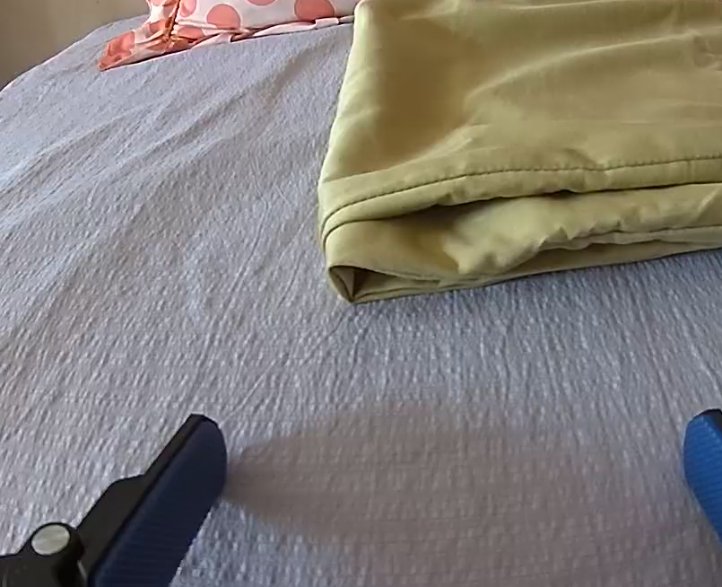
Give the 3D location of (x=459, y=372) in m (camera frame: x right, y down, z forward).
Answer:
(0.023, 0.019, 0.129)

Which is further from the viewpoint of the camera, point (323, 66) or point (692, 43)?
point (323, 66)

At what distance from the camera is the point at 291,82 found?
0.292 metres

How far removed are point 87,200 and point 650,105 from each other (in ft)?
0.771

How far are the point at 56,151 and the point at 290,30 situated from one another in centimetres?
19.3

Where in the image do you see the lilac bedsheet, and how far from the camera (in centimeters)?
(370,403), 12.6 centimeters

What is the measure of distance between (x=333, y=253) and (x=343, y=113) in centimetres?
7.1

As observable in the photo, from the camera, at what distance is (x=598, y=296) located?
0.141 metres

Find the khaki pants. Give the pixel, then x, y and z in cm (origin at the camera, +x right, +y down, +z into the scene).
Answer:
(601, 143), at (7.0, -4.5, 14.7)

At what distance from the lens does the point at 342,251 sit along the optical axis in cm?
14.1

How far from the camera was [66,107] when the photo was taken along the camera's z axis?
1.066ft

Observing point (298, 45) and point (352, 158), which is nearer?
point (352, 158)

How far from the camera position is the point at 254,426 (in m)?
0.125

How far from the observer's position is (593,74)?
0.652 feet

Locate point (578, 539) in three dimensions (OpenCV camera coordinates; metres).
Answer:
(0.041, 0.049, 0.094)

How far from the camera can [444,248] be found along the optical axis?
5.67 inches

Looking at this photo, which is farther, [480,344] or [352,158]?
[352,158]

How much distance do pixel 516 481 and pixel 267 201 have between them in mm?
131

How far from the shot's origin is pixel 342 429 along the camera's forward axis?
122 millimetres
